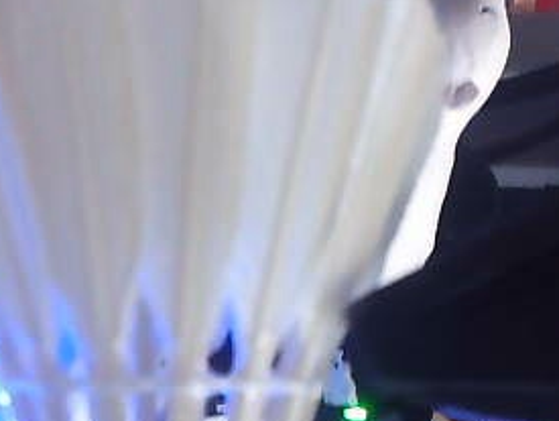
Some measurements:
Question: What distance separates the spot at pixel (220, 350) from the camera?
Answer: 91 millimeters.

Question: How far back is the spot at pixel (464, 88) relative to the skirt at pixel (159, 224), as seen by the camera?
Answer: 1001 millimeters.

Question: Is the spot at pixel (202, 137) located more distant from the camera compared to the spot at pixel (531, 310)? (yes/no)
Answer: No.

